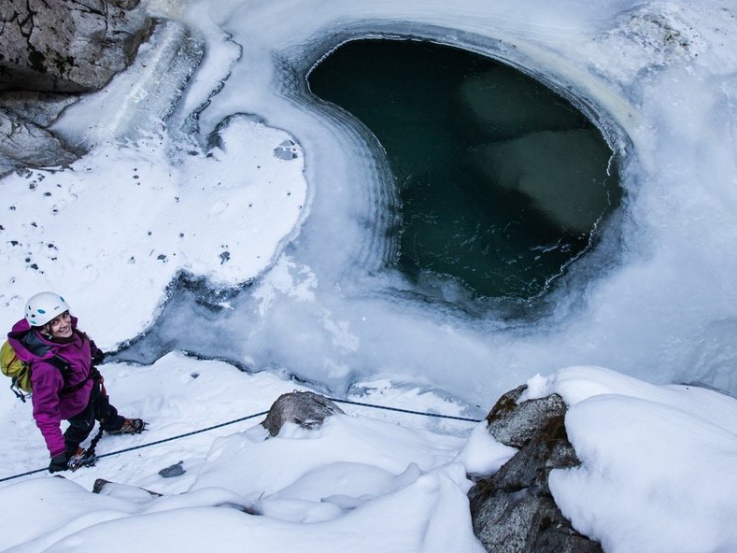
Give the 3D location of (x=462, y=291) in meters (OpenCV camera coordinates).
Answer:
(0.78, 0.12, 5.47)

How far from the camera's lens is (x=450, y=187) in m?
6.27

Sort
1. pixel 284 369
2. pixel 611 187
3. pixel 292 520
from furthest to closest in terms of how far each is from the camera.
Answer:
1. pixel 611 187
2. pixel 284 369
3. pixel 292 520

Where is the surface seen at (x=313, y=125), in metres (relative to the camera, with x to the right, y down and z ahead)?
(-0.53, -1.48, 6.57)

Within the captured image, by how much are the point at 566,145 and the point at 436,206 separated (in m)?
1.51

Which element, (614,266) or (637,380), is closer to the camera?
(637,380)

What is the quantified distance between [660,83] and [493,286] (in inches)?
123

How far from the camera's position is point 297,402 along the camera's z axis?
405 centimetres

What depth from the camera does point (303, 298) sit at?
213 inches

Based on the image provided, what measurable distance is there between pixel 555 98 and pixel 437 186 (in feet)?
5.81

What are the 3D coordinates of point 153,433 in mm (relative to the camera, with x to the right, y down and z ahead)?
(-1414, 1038, 4554)

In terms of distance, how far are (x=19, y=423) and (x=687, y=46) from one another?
7193 mm

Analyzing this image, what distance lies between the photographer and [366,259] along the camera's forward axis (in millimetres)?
5684

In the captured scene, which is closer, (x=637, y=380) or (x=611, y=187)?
(x=637, y=380)

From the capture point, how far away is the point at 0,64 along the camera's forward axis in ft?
19.1

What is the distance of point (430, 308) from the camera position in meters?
5.35

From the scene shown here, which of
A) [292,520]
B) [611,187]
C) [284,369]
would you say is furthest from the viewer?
[611,187]

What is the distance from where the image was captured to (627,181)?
6.08 meters

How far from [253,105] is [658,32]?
449 centimetres

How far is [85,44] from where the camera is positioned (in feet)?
21.0

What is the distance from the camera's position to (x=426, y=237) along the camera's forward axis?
19.4 feet

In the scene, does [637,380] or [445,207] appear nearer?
[637,380]

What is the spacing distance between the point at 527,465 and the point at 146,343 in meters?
3.34
